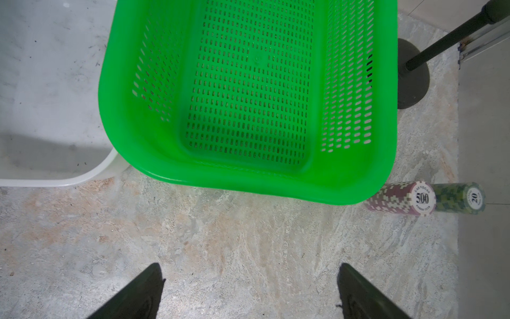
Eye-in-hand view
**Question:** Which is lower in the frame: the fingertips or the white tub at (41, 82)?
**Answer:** the fingertips

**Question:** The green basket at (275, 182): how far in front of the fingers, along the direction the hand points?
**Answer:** 7.2 centimetres

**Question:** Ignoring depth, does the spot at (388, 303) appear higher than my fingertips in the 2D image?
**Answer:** no

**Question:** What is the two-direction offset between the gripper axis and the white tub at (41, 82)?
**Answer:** 24.4 centimetres to the left and 7.9 centimetres up

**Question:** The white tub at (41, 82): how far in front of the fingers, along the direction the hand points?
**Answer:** 16.7 centimetres

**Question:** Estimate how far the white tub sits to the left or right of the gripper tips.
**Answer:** 24.4 centimetres to the left

